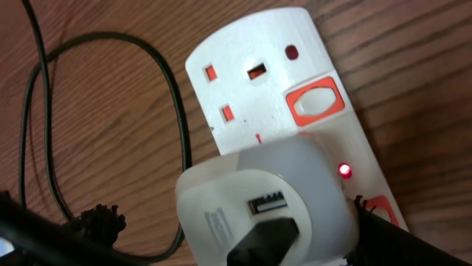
Find the gripper displacement, left-right and up-down in the camera view, that aligns it with the white adapter at 258,185. [inches] Roughly is fine. Return JSON. Positive means right and up.
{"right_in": 0, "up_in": 1}
Guess how far the white adapter at 258,185 is from the lens. [inches] Roughly is fine. Return JSON.
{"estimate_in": 3}
